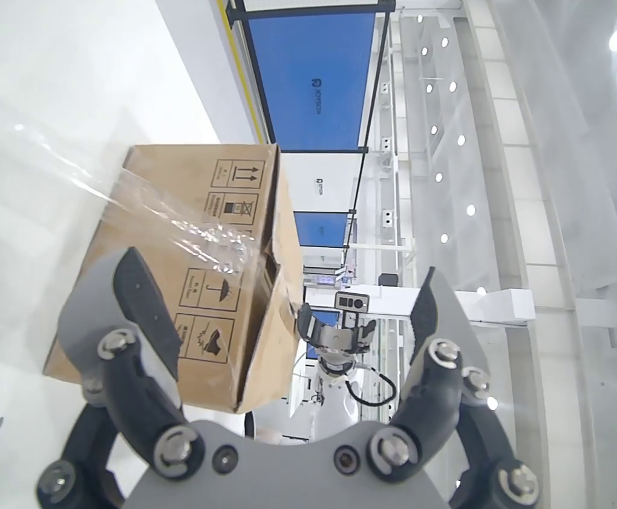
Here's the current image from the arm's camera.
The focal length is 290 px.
> Figure out the depth difference between the surface at (577, 251) and the closer surface at (274, 22)
[a] 2.26 m
[b] 4.01 m
a
> how far between the surface at (274, 22) and the surface at (577, 251)
[a] 5.03 m
[b] 13.85 m
[c] 8.35 m
[d] 22.99 m
a
> Need to know the nearer one: the surface at (0, 301) or the surface at (392, 210).
[a] the surface at (392, 210)
[b] the surface at (0, 301)
b
> For this photo, is the surface at (316, 238) or the surface at (25, 165) closer to the camera?
[a] the surface at (316, 238)
[b] the surface at (25, 165)
b
